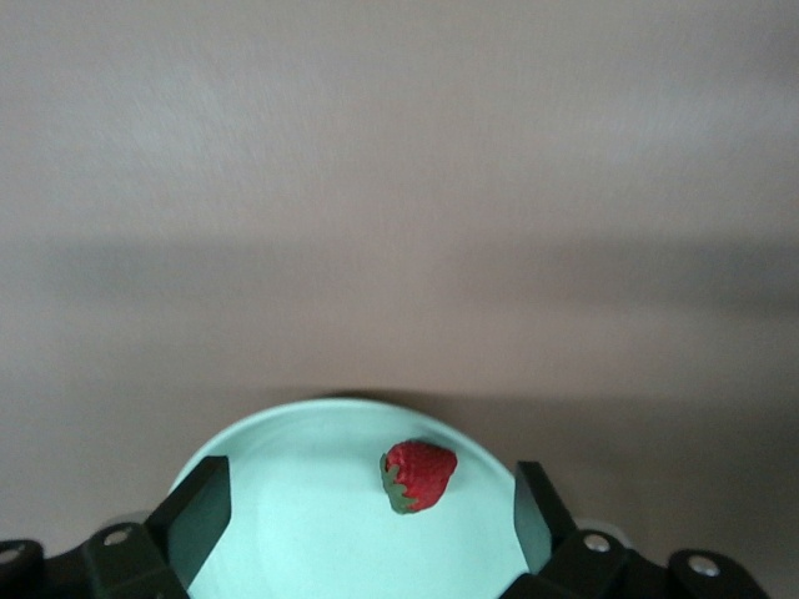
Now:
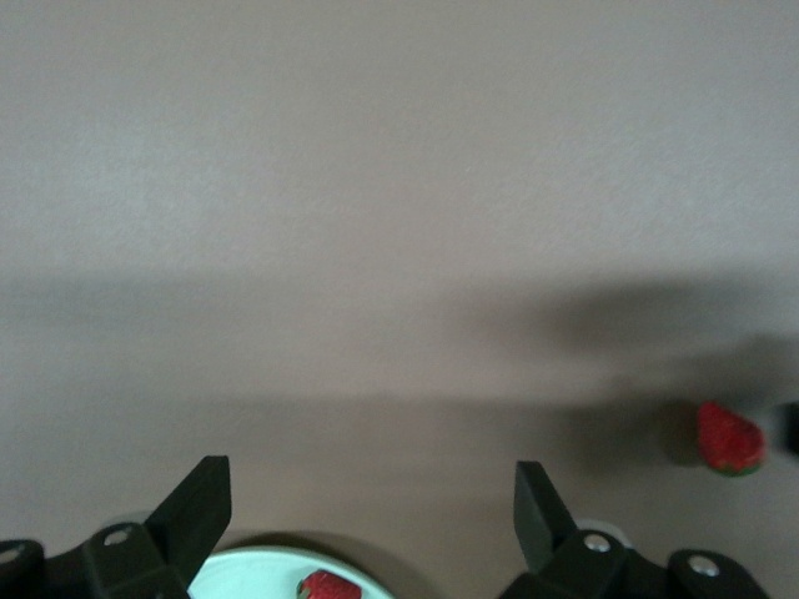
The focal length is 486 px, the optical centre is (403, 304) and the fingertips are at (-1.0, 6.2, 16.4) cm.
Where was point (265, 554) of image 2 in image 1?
[344, 404]
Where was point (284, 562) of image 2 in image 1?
[364, 414]
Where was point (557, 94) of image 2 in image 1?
out of view
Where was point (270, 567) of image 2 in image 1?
[350, 420]
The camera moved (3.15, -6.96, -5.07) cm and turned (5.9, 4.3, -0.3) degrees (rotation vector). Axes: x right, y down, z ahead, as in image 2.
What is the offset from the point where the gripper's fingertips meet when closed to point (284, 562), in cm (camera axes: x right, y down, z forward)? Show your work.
Same point in image 1: (364, 414)
Lens distortion: small
Without the rotation = (364, 414) rotated by (-5.9, -4.3, 0.3) degrees = (325, 469)
Disparity in y = 469 - 562 = -93 px
Pixels from centre = 469 - 304 = 165 px
Depth = (focal length * move down - pixels from centre * move ahead) / disparity = (486 * (-6.96) - 165 * (-5.07)) / (-93) = (-3382.56 - (-836.55)) / (-93) = -2546.01 / (-93) = 27.4 cm
Right of the camera ≈ -6.8 cm
Down from the camera ≈ 14.7 cm
From the fingertips = (right, down, depth) - fingertips = (-6.8, 14.7, 27.4) - (-1.0, 6.2, 16.4) = (-5.8, 8.5, 11.0) cm
Is that point where the fingertips would close? no
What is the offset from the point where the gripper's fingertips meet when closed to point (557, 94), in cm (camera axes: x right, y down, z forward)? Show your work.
Same point in image 1: out of view, so can't triangulate
Depth by eye ≈ 24.7 cm
Right of the camera = (x - centre x) * depth / focal length = (557 - 403) * 24.7 / 486 = 7.8 cm
Down from the camera = (y - centre y) * depth / focal length = (94 - 304) * 24.7 / 486 = -10.7 cm
From the fingertips = (right, down, depth) - fingertips = (7.8, -10.7, 24.7) - (-1.0, 6.2, 16.4) = (8.8, -16.9, 8.3) cm
Is that point where the fingertips would close? no
